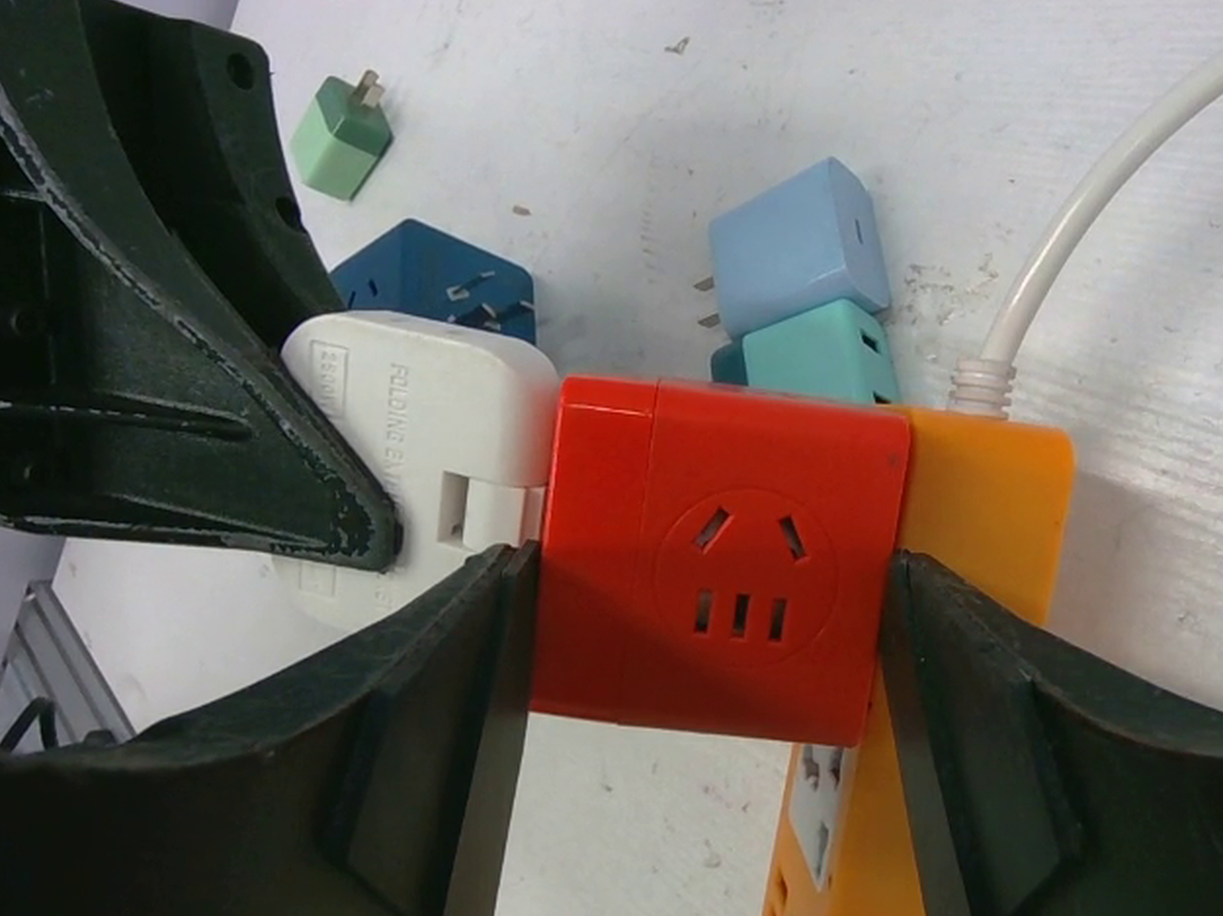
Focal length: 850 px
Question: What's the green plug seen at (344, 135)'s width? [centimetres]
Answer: Approx. 4cm.

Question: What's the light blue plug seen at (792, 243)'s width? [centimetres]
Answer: Approx. 5cm.

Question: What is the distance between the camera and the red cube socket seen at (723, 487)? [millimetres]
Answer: Approx. 139mm.

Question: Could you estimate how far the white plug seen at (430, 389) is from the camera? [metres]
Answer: Approx. 0.15m.

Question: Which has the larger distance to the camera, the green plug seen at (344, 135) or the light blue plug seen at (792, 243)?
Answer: The green plug.

